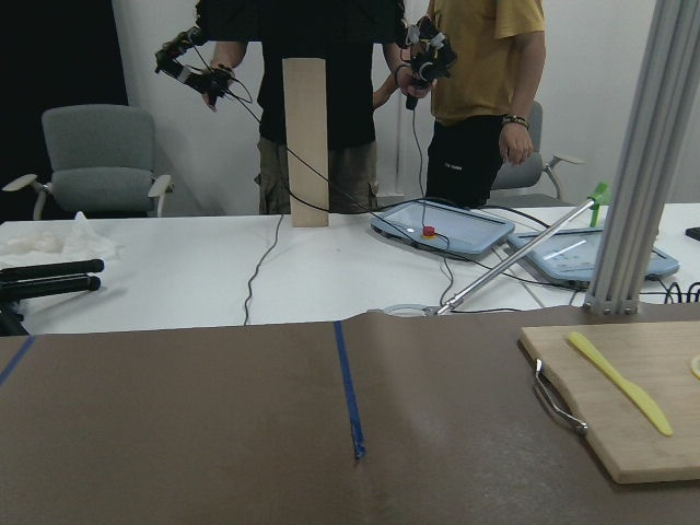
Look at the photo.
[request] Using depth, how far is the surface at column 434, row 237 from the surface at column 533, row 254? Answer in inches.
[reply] Best guess: 8 in.
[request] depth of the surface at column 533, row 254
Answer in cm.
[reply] It's about 109 cm away.
